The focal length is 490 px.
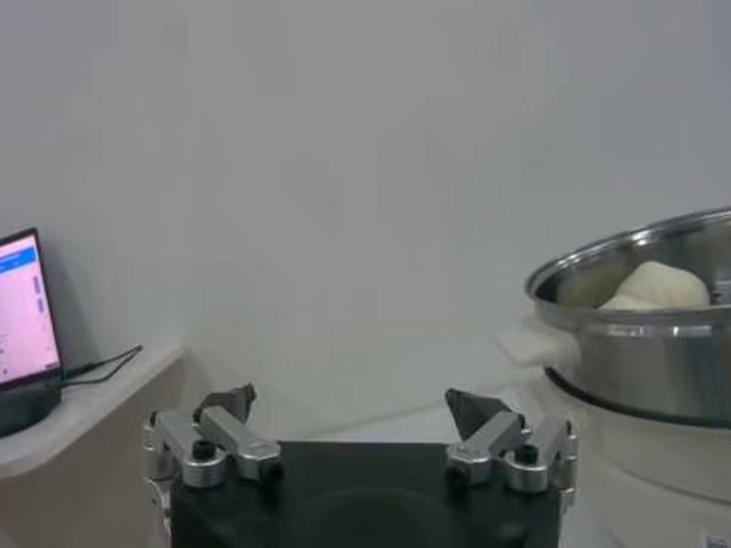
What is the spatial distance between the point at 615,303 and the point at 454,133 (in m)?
0.35

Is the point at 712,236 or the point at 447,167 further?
the point at 447,167

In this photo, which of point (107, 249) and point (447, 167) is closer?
point (447, 167)

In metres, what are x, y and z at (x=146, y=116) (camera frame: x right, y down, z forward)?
(-0.335, -0.240, 0.725)

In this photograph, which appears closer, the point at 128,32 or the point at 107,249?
the point at 128,32

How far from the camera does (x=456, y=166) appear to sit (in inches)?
27.81

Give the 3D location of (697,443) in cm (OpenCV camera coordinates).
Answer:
(19.7, 10.0, 30.1)

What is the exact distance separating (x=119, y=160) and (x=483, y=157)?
0.55 meters

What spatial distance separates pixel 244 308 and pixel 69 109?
415mm

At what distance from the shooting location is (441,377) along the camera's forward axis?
0.77 meters

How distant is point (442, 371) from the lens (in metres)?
0.76

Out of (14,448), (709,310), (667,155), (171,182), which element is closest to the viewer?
(709,310)

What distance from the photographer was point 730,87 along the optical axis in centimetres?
65.6

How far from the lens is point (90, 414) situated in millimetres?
540

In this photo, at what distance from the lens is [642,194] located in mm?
691

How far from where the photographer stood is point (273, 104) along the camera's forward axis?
27.91 inches

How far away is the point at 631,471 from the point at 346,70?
58.6 centimetres

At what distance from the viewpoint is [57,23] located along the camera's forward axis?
708mm

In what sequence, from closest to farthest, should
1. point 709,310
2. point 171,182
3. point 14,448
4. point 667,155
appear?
point 709,310
point 14,448
point 667,155
point 171,182

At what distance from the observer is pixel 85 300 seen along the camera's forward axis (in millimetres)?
785

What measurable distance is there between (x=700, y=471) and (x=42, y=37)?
0.94 meters

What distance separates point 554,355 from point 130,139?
68.1 cm

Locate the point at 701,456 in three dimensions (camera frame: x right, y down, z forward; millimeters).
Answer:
(201, 109, 304)
